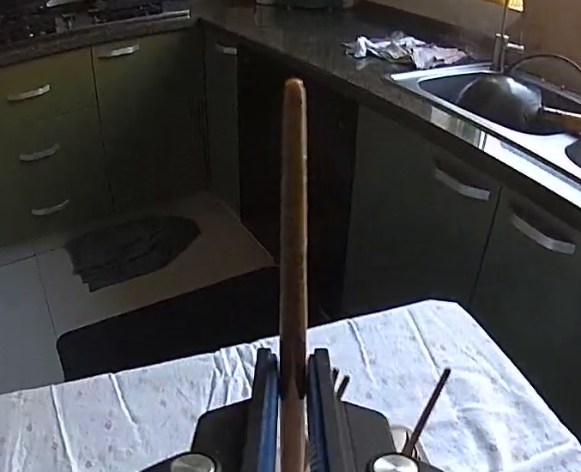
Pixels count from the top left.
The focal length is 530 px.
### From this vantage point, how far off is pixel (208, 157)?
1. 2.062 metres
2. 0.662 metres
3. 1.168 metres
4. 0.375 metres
1

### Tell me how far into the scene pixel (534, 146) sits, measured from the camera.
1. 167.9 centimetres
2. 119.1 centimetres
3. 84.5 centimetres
3

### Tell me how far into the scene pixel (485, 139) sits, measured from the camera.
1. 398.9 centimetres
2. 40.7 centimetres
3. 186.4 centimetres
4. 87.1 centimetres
4

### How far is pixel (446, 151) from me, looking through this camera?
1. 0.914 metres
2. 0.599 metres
1

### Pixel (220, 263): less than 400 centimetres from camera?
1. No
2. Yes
2

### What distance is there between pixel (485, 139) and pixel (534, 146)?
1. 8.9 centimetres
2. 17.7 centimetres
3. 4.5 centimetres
1

